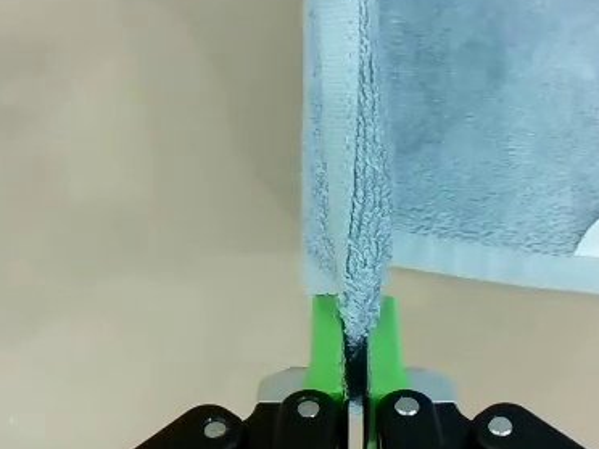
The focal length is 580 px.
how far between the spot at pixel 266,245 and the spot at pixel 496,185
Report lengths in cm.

11.0 centimetres

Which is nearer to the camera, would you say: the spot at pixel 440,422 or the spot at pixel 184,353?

the spot at pixel 440,422

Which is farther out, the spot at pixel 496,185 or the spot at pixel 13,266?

the spot at pixel 13,266

